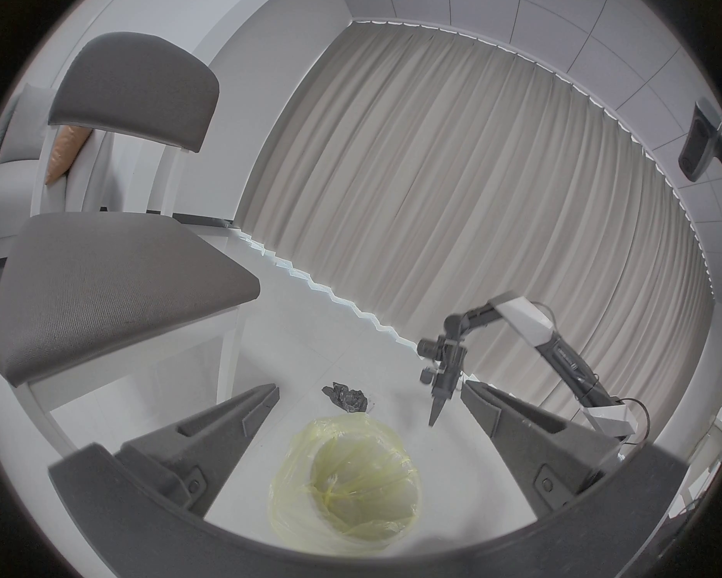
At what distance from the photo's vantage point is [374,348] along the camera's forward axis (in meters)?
1.20

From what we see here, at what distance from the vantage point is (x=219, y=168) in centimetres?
139.6

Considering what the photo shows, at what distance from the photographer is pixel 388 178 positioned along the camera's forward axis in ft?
4.53

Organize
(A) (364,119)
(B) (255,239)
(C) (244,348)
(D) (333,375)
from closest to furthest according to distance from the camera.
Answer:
(C) (244,348), (D) (333,375), (A) (364,119), (B) (255,239)

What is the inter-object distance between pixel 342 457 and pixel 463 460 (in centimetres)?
65.2

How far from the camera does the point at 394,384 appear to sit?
0.95 m

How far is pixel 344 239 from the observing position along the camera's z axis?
1550 millimetres

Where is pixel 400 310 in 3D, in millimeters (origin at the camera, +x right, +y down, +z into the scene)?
(295, 158, 1479)

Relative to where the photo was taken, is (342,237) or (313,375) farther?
(342,237)

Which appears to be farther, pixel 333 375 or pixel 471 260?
pixel 471 260

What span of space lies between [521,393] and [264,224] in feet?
8.82

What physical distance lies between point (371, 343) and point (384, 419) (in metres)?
0.55

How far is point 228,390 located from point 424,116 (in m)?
1.92

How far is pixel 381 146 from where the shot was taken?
1.33 metres

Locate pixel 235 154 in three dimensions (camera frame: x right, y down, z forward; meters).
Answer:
(-1.169, -1.239, 1.451)

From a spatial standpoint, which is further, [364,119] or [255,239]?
[255,239]

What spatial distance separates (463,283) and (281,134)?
2.12 m

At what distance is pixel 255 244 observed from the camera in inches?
70.91

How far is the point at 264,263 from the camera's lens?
1561 millimetres

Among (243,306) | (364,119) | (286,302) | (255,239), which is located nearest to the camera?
(243,306)

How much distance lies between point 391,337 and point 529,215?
134.7 centimetres

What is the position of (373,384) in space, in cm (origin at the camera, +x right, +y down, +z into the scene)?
(5.9, 44.7, 88.5)

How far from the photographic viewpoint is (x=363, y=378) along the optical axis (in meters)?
0.90
